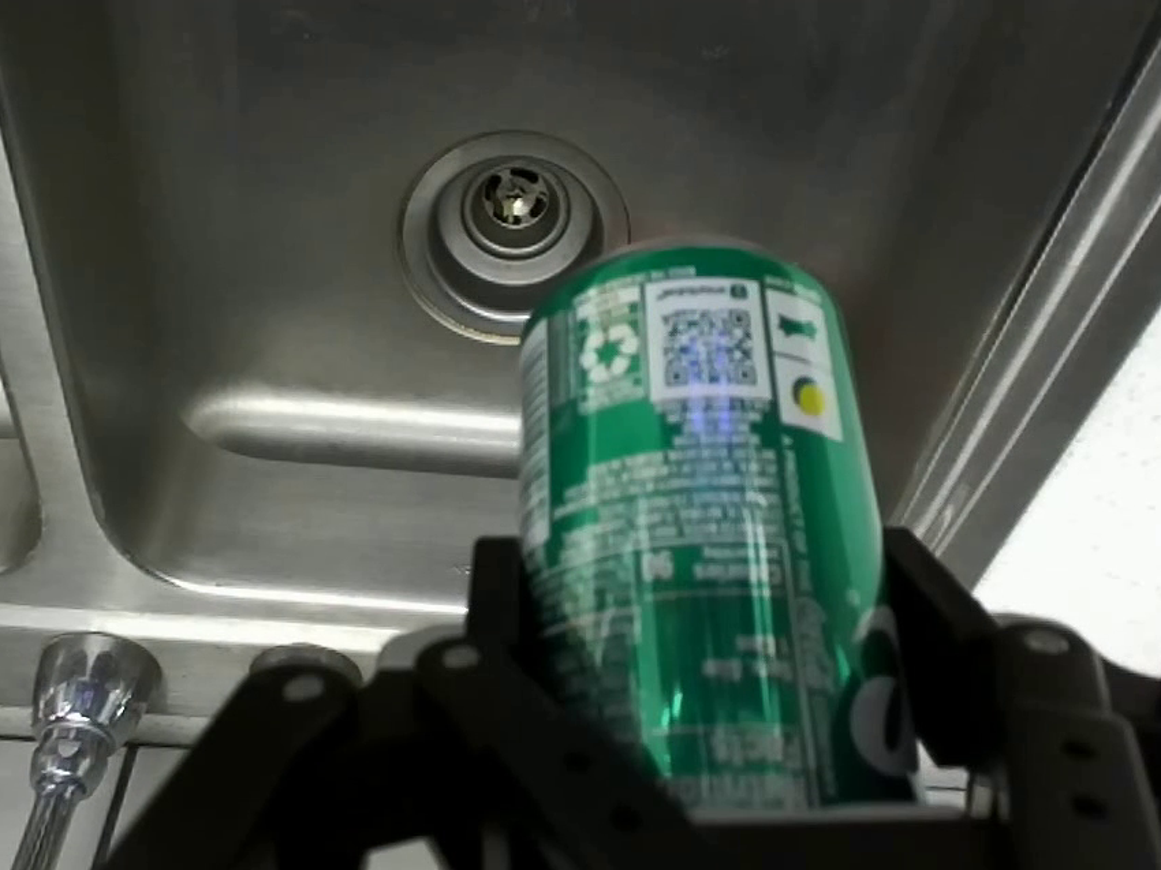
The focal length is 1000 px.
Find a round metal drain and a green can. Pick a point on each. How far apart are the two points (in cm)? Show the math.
Round metal drain: pixel (515, 209), depth ≈ 54.2 cm
Green can: pixel (702, 527), depth ≈ 13.5 cm
Offset in the image plane ≈ 15.5 cm
Depth offset = 54.2 - 13.5 = 40.7 cm
Distance = √(offset in the image plane² + depth offset²) = √(15.5² + 40.7²) = 43.6 cm
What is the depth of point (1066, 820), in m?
0.08
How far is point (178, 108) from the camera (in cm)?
43.6
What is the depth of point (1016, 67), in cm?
36.9
